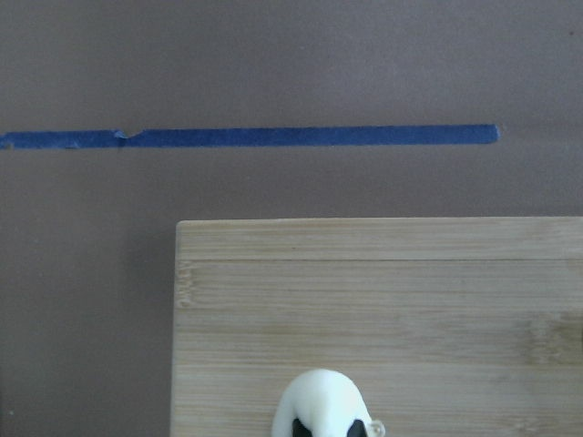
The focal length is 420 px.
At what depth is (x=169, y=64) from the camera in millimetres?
233

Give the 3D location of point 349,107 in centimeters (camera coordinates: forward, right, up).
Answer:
(22.2, 3.0, 5.8)

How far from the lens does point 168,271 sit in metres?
0.222

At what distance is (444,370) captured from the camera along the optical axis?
0.619 feet

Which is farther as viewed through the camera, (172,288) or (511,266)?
(172,288)

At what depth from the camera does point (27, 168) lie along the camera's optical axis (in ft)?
0.769

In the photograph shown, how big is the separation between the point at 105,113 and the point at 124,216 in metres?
0.059

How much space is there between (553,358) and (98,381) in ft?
0.723

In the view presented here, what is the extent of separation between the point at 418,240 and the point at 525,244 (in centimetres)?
4.8

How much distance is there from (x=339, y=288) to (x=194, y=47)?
0.152 metres

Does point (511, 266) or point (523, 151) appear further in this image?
point (523, 151)

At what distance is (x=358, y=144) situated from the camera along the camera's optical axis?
220mm

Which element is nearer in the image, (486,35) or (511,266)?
(511,266)

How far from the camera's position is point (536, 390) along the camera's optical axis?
0.606ft

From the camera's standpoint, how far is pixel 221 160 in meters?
0.225

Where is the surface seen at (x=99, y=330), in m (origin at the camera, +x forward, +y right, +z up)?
(0.222, -0.102, -0.060)

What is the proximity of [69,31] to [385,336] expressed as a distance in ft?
0.784

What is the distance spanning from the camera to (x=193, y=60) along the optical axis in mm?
232

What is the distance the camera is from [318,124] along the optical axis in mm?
223

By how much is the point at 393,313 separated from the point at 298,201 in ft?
0.240

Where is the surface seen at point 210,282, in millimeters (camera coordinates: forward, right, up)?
(203, -39, -32)
